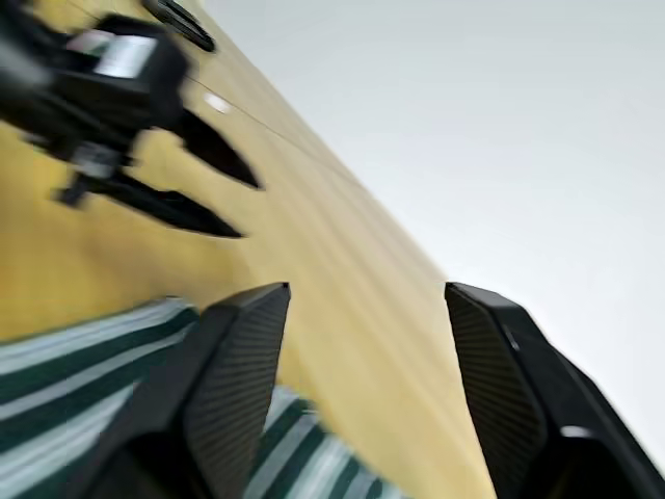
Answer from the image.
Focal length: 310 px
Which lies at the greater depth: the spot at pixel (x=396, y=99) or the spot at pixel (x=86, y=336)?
spot at pixel (x=396, y=99)
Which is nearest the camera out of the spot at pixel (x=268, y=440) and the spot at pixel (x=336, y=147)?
spot at pixel (x=268, y=440)
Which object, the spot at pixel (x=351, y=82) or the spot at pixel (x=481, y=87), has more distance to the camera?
spot at pixel (x=351, y=82)
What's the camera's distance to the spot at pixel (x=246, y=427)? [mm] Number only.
73
